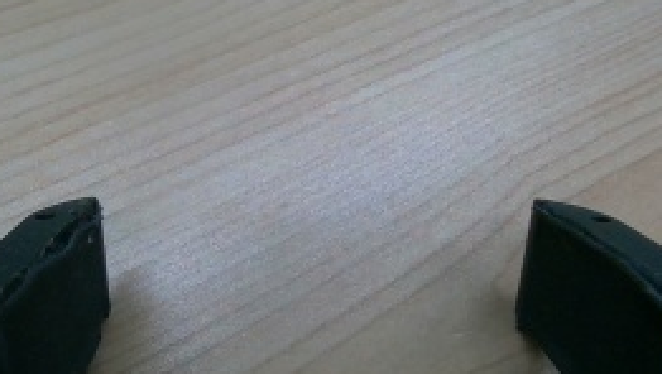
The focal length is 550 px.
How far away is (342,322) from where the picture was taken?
0.101 m

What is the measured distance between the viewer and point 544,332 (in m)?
0.091

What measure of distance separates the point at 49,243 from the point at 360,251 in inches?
2.30

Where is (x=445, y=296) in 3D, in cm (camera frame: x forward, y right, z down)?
(10.6, 2.1, 2.1)

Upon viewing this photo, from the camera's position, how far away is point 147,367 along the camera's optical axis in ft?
0.302

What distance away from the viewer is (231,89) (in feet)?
0.410

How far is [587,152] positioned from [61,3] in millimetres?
130

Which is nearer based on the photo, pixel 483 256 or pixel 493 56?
pixel 483 256

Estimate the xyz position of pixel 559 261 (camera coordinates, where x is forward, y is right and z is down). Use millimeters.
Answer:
(84, 33, 11)

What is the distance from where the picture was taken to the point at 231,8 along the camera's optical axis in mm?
138

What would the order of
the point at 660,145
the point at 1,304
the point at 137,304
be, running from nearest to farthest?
the point at 1,304, the point at 137,304, the point at 660,145

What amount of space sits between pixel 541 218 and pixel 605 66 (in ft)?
0.232

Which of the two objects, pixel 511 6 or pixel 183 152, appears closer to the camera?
pixel 183 152

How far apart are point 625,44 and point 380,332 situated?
3.87 inches

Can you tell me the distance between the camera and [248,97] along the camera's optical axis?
0.408 ft

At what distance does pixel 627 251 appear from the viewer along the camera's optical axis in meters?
0.075

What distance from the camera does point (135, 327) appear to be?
0.095 meters

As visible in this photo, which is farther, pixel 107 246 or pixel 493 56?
pixel 493 56

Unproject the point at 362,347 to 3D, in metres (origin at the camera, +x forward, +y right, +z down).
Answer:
(0.099, 0.005, 0.029)

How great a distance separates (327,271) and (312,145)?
2.9 centimetres

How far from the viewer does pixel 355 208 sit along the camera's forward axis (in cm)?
11.3

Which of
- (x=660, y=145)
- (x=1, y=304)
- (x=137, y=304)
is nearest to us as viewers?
(x=1, y=304)

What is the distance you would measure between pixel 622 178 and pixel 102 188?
0.109m
